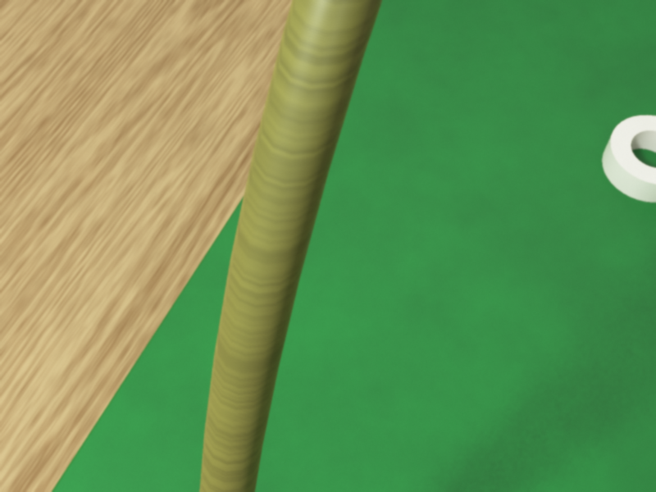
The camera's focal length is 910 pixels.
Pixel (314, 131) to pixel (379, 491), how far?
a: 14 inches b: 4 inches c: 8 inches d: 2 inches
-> a: 14 inches
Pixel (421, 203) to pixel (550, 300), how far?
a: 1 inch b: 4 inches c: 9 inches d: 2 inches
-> b: 4 inches
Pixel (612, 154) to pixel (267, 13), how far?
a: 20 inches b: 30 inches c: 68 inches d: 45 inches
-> d: 45 inches
